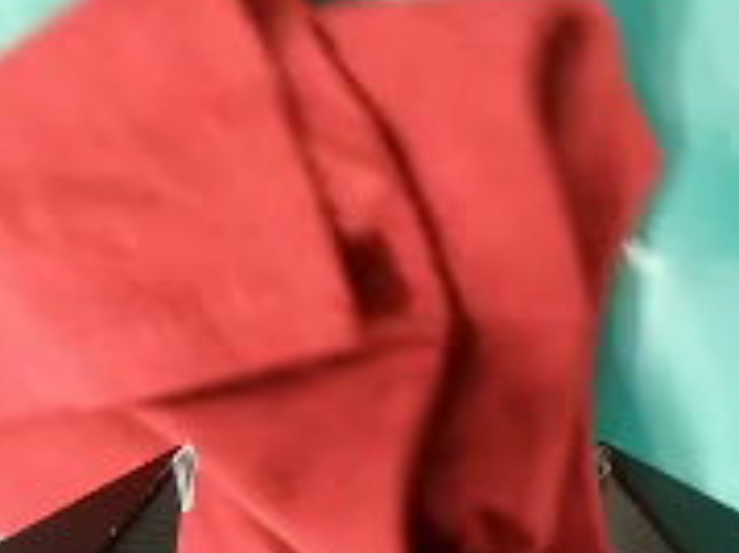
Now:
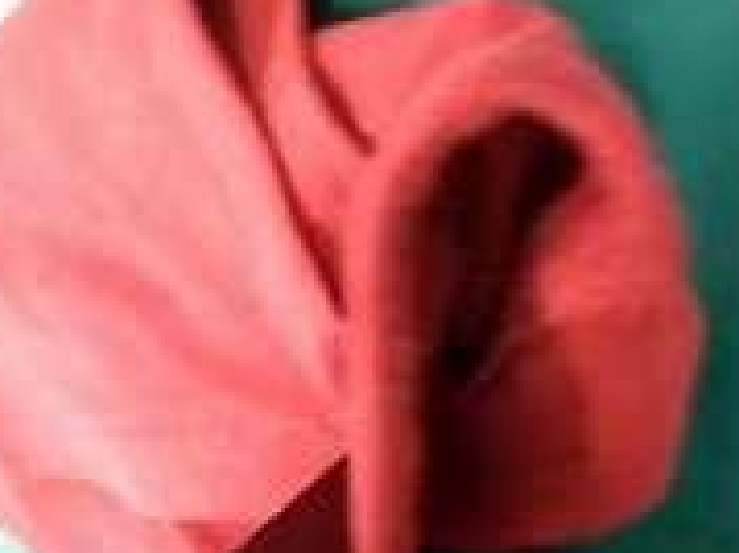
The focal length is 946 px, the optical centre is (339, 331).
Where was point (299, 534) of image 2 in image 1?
on the gripper
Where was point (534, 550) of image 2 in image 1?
on the gripper
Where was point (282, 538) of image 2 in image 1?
on the gripper
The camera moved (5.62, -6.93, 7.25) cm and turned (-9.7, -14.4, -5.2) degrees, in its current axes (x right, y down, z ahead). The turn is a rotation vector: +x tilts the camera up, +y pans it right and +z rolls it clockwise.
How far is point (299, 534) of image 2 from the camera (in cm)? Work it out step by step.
Match in image 1: it moves with the camera, so can't triangulate
Depth by eye ≈ 12.8 cm
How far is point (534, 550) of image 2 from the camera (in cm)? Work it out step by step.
Match in image 1: it moves with the camera, so can't triangulate
Depth by eye ≈ 12.6 cm
